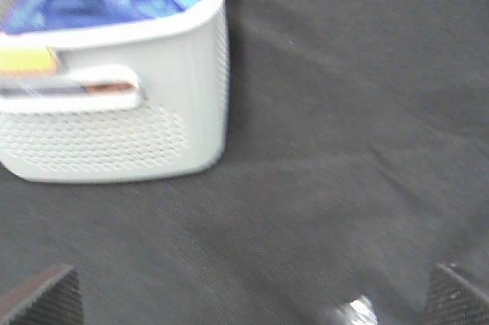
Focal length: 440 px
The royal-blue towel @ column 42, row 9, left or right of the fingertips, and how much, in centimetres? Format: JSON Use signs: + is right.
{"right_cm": -21.2}

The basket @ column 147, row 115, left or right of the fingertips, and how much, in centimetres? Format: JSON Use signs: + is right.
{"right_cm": -8.7}

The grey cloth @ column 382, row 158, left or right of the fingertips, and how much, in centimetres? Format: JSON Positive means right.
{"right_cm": 14.2}

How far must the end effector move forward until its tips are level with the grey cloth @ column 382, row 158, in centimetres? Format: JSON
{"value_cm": 34.6}

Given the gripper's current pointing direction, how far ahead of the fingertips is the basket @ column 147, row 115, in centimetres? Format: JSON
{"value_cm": 26.6}

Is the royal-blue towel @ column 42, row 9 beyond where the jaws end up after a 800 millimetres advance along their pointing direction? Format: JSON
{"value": false}

